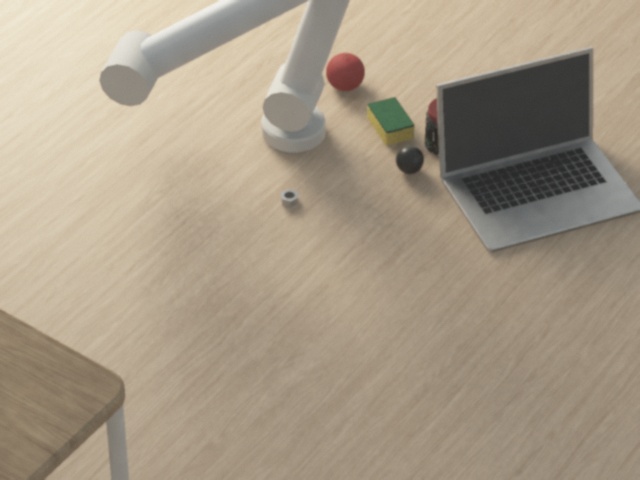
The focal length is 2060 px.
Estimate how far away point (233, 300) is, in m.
3.817
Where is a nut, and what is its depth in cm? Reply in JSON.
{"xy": [289, 195], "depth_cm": 402.0}
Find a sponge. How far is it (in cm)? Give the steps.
Pixel: (390, 121)
Edges: (376, 130), (404, 111)
Size in pixels = √((404 − 376)² + (130 − 111)²) = 34 px
Real size ≈ 7.1 cm
Distance from the camera = focal length × real size ÷ size in pixels = 2060 × 7.1 ÷ 34 = 430.2 cm
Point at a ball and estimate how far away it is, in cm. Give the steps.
Pixel: (409, 159)
Edges: (396, 160), (423, 160)
Size in pixels = 423 − 396 = 27 px
Real size ≈ 5.3 cm
Distance from the camera = focal length × real size ÷ size in pixels = 2060 × 5.3 ÷ 27 = 404.4 cm
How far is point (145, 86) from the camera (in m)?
3.825
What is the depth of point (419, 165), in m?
4.050
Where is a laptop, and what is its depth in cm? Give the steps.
Pixel: (527, 152)
Edges: (506, 67), (552, 235)
Size in pixels = √((552 − 506)² + (235 − 67)²) = 174 px
Real size ≈ 33.9 cm
Distance from the camera = focal length × real size ÷ size in pixels = 2060 × 33.9 ÷ 174 = 401.3 cm
